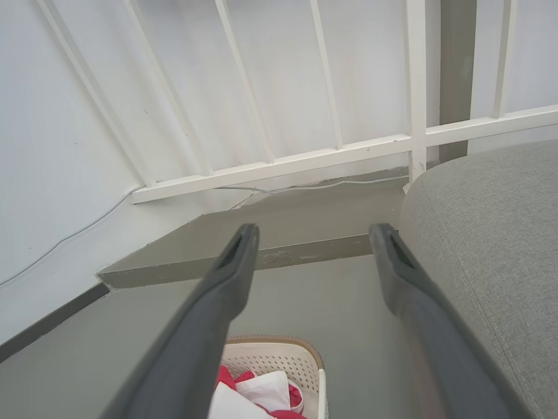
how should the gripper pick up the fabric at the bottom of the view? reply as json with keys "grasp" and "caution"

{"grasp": "pinch a loose fold from above and lift slowly", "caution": "avoid catching the rim of the container or dragging other pieces out"}

How far into the scene is the basket at x=282, y=355, counting from the camera in millimetres? Just the number.

491

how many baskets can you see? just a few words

just one

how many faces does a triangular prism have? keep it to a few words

five faces

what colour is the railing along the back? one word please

white

